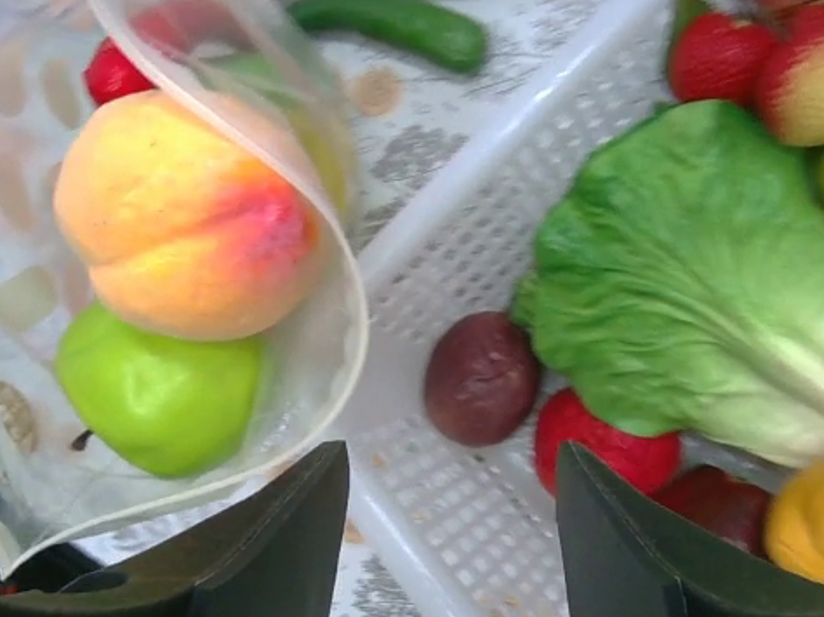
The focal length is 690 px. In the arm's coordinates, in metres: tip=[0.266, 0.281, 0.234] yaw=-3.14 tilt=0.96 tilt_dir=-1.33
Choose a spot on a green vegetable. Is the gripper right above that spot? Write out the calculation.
Green vegetable: at (696, 294)
Where the gripper would land: (592, 427)
Error right in the image ≈ 0.052 m
Error up in the image ≈ 0.052 m
Image right, in the arm's axes = (cos(yaw), sin(yaw)) = (cos(-3.14), sin(-3.14)) = (-1.000, -0.002)
Image up, in the arm's axes = (-sin(yaw), cos(yaw)) = (0.002, -1.000)
Move = error right × image right + error up × image up = 0.052 × (-1.000, -0.002) + 0.052 × (0.002, -1.000) = (-0.052, -0.052) m
New position = tip + move = (0.266, 0.281) + (-0.052, -0.052) = (0.214, 0.229) m
Distance to move = √((-0.052)² + (-0.052)²) = 0.074 m
Lined up (within 0.02 m)? 0.074 ≥ 0.02, so no
